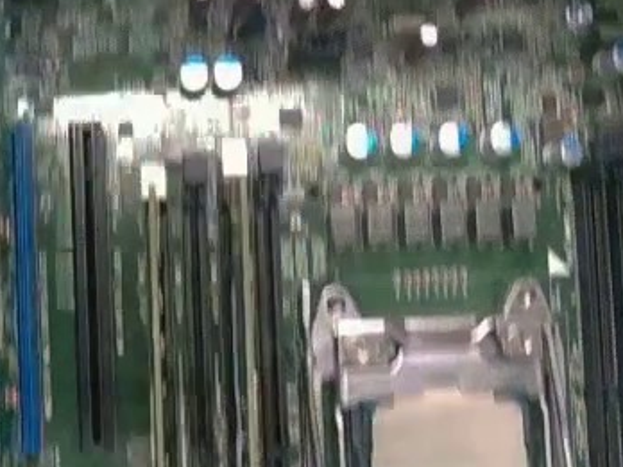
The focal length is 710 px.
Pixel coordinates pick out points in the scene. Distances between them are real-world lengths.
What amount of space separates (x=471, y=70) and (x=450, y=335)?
78 millimetres

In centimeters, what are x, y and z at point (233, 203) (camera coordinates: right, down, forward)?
(-2.2, -0.8, 19.5)

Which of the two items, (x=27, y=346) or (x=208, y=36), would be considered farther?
(x=208, y=36)

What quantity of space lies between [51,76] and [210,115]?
46 mm

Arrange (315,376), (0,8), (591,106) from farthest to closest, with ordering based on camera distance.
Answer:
(591,106), (315,376), (0,8)

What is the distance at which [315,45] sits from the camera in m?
0.208

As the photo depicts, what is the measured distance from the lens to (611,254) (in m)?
0.219

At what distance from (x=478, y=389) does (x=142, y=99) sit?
0.124m

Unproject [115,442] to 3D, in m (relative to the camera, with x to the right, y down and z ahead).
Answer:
(-0.054, 0.058, 0.189)

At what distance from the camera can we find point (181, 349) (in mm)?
193

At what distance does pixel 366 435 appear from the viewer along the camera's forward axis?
197mm

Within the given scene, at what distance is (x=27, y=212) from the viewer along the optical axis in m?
0.185

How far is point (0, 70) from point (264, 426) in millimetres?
117

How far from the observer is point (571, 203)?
0.219 m

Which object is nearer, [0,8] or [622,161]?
[0,8]

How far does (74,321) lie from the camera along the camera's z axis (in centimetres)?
18.9

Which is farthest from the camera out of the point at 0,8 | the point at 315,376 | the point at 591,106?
the point at 591,106

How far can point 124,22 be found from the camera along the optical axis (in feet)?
0.656

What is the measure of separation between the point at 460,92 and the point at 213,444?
0.406 feet

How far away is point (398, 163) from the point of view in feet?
0.689

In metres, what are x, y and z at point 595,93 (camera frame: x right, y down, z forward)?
(0.083, -0.041, 0.223)
